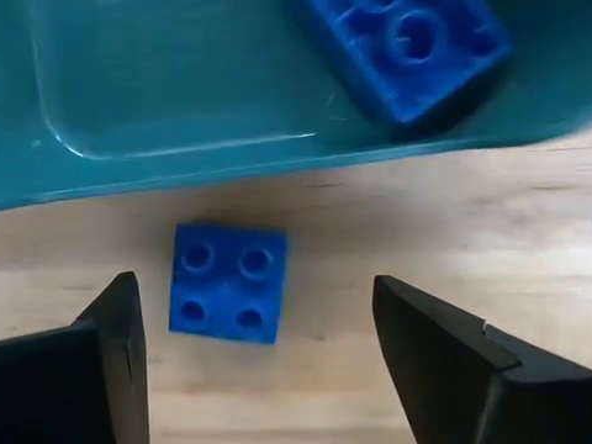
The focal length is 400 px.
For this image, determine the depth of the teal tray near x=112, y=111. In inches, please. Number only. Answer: 5.1
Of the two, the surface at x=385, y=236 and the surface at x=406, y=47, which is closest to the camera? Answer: surface at x=406, y=47
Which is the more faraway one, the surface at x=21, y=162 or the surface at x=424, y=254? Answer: surface at x=424, y=254
